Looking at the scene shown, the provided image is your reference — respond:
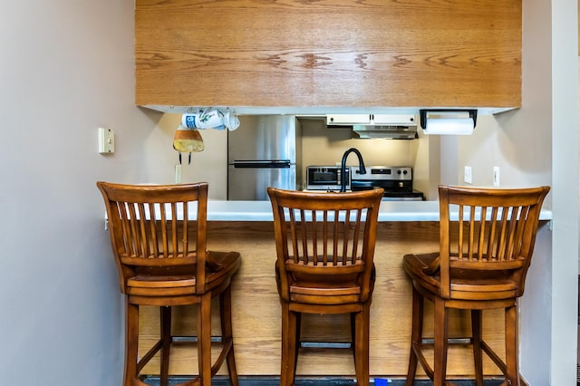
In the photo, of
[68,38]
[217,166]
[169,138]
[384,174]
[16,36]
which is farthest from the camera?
[384,174]

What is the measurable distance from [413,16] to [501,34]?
0.46 m

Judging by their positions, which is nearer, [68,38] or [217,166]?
[68,38]

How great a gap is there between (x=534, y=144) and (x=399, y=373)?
132cm

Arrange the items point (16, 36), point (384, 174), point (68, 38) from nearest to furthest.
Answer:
point (16, 36) → point (68, 38) → point (384, 174)

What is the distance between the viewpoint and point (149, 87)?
177 cm

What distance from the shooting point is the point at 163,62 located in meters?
1.76

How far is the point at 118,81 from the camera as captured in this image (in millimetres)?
1615

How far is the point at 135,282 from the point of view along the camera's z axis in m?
1.25

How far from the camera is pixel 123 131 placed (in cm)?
167

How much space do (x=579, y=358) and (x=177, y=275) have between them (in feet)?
7.57

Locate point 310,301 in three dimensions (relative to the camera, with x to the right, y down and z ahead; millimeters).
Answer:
(75, 400, 1224)

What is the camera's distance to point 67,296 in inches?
50.3

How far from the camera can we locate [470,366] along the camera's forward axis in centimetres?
173

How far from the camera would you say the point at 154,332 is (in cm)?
175

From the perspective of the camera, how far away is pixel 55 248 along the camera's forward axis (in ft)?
3.98

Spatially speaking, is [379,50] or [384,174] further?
[384,174]

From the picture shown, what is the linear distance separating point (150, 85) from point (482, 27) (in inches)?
69.5

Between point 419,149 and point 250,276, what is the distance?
2.83 m

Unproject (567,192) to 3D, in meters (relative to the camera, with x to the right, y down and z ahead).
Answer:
(1.23, 0.00, 1.46)

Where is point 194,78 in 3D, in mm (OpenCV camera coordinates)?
(-506, -607, 1753)

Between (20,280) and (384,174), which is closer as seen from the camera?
(20,280)

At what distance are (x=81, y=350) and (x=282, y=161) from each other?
2504 mm
